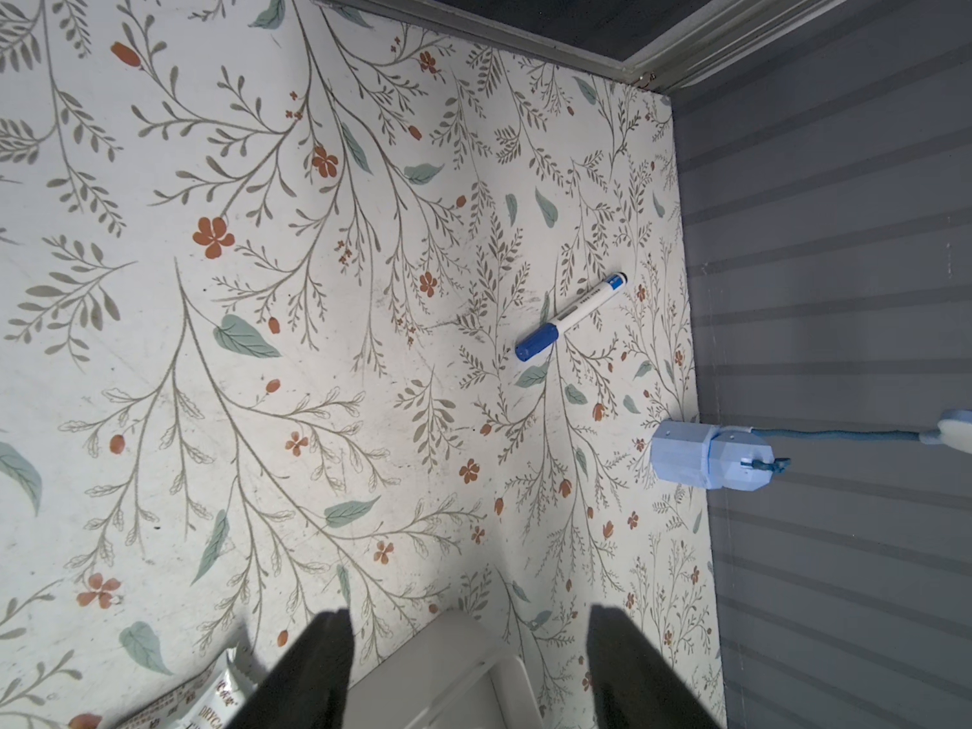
Where does the blue marker at 573,317 sit, left or right, with respect to the gripper?
=> right
Would the gripper still be short of the blue marker at 573,317 after advancing 20 centimetres in the direction it points?
=> yes
